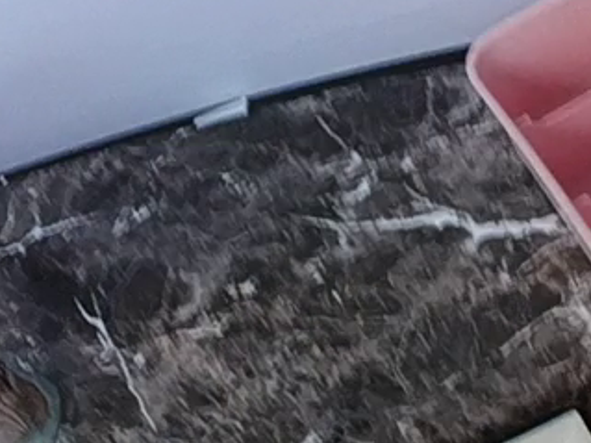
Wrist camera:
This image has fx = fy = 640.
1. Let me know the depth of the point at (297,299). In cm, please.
approx. 44.2 cm
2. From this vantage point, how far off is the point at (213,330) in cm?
approx. 46.9 cm
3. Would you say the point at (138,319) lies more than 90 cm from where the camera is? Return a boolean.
false
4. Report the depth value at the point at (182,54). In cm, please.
approx. 54.1 cm
